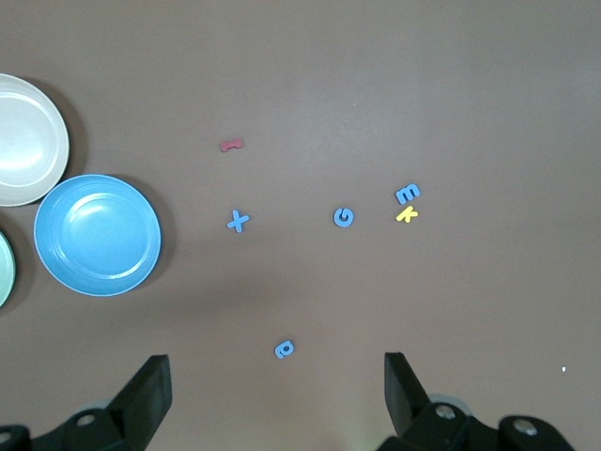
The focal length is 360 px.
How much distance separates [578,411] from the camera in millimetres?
693

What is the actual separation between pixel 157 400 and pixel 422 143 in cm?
57.1

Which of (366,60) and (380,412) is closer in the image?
(366,60)

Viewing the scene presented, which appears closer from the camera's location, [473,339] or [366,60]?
[366,60]

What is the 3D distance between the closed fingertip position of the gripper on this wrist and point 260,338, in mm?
499

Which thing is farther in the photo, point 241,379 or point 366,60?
point 241,379

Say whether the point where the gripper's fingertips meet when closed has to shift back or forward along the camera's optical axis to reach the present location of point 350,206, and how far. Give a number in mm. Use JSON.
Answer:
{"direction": "forward", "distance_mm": 449}

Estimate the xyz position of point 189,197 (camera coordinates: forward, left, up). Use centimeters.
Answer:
(59.8, 18.6, 4.8)

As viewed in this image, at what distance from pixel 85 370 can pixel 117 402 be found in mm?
642

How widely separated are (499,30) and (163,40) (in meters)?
0.534

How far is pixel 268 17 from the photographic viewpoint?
1.845 feet

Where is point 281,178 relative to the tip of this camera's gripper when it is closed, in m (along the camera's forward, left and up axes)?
(0.437, 0.024, 0.140)

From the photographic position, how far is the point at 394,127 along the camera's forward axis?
597mm

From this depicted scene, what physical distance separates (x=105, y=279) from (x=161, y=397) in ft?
1.761

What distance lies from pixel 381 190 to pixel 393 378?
50.4 centimetres

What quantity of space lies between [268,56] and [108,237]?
1.282 ft

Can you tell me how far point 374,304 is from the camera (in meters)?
0.640

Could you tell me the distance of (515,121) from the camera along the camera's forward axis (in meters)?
0.604

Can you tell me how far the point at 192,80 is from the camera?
57.1cm

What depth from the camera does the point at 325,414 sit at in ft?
2.190

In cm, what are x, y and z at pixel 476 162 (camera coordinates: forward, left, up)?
(61.2, -29.5, 11.0)

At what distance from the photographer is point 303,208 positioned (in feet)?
1.999

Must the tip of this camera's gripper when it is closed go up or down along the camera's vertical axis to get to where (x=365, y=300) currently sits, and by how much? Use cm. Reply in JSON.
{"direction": "down", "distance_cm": 6.9}

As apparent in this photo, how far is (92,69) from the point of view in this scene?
1.842 feet

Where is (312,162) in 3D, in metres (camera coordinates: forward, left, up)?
(0.599, -0.016, 0.107)
